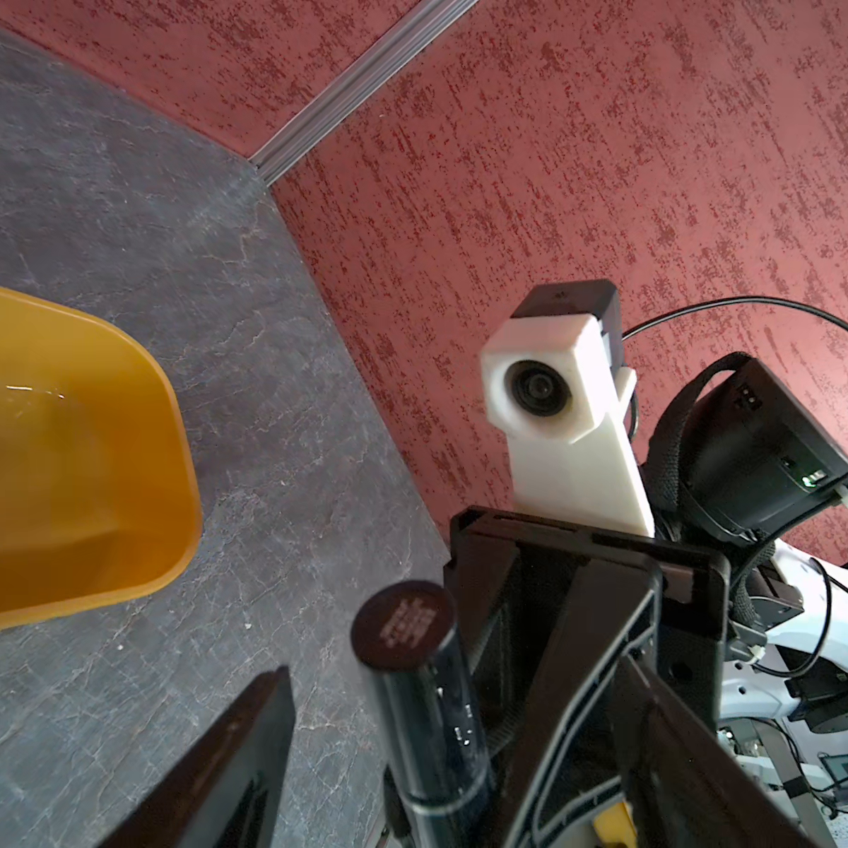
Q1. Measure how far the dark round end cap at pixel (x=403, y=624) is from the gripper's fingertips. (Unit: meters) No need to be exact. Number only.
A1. 0.02

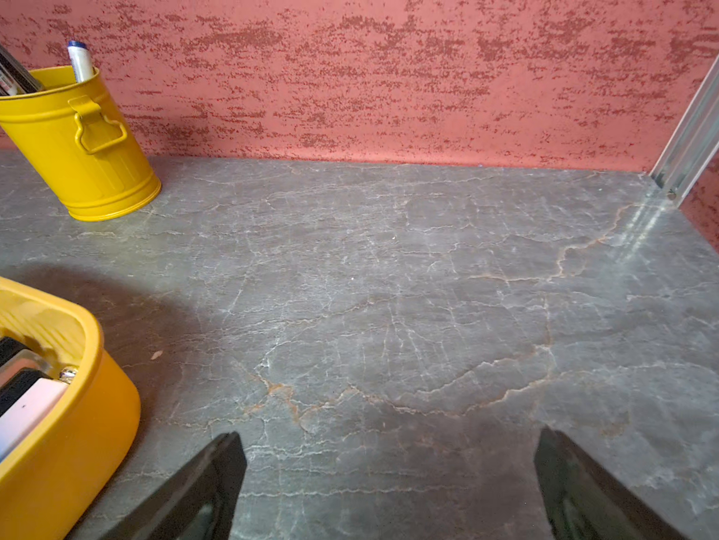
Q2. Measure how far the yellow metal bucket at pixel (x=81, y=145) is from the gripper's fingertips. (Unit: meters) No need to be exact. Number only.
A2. 0.38

